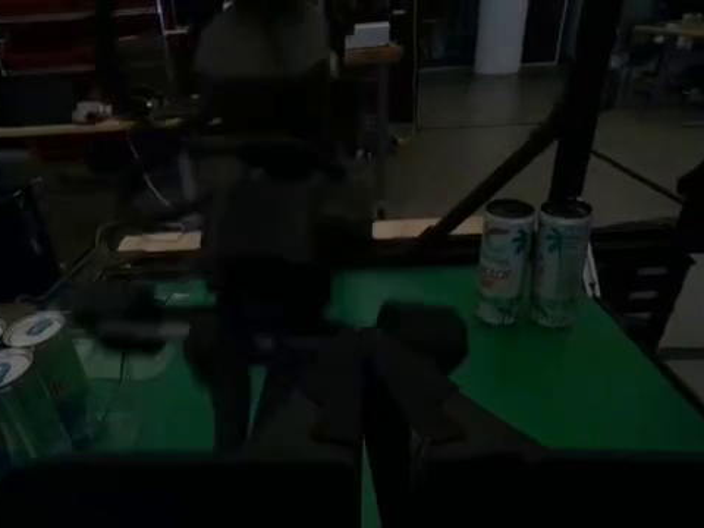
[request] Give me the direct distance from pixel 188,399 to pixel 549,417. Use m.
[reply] The distance is about 0.385m.
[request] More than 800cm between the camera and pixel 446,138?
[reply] No
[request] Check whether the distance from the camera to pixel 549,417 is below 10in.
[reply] No
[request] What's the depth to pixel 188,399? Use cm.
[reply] It's 51.8cm away.
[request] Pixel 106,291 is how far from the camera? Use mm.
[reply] 212mm from the camera.
